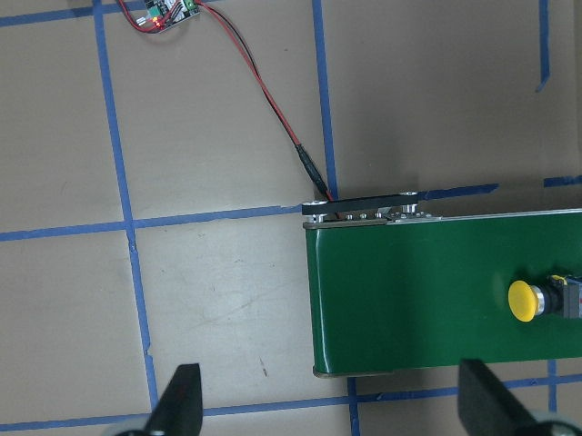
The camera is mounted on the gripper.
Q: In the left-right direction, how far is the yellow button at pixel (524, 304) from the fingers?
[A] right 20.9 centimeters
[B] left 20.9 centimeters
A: [A] right 20.9 centimeters
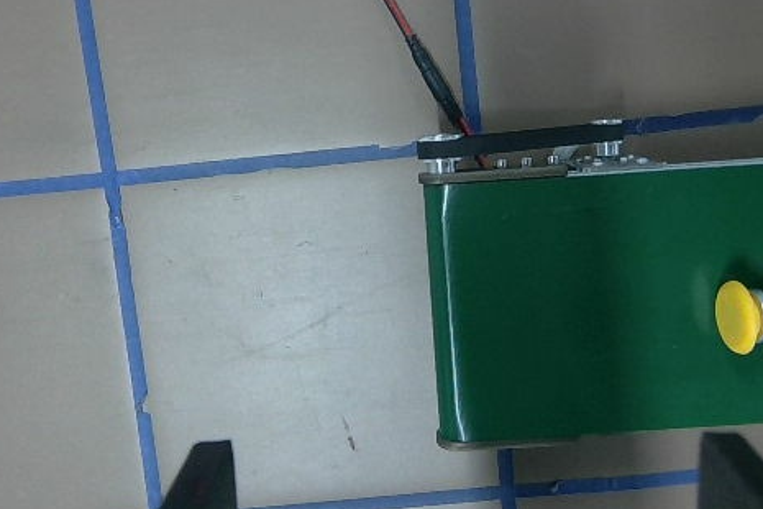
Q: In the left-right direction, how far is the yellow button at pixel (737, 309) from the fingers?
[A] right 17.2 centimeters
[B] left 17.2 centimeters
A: [A] right 17.2 centimeters
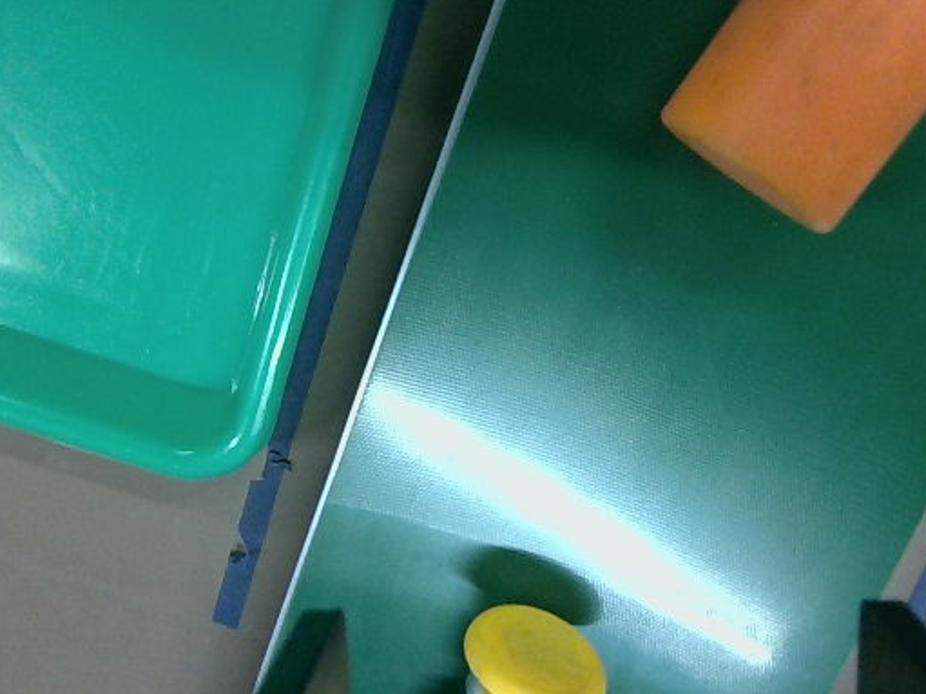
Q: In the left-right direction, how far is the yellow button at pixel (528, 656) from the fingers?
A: left 1.4 centimeters
